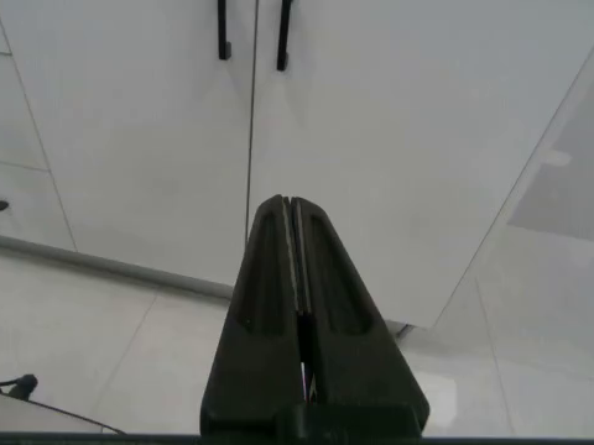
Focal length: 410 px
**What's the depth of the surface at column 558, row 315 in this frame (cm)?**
105.3 cm

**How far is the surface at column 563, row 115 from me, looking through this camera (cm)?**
52.8 cm

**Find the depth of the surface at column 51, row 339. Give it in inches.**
32.1 in

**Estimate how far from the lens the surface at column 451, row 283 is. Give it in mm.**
733 mm

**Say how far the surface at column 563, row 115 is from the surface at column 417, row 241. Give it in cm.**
26.4 cm

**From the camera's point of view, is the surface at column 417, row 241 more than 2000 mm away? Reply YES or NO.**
NO

